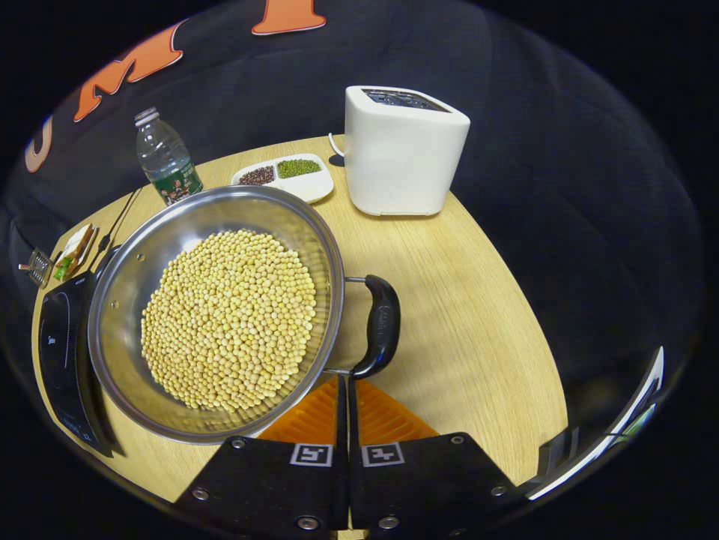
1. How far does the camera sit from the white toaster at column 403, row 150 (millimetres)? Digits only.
201
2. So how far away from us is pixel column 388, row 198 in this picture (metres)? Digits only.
0.252
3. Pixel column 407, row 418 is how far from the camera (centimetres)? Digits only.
8.6
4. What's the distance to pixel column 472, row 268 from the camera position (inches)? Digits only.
9.9
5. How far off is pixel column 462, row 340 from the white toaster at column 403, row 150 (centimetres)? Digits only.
21.3
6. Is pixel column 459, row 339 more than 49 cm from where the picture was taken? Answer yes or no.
No
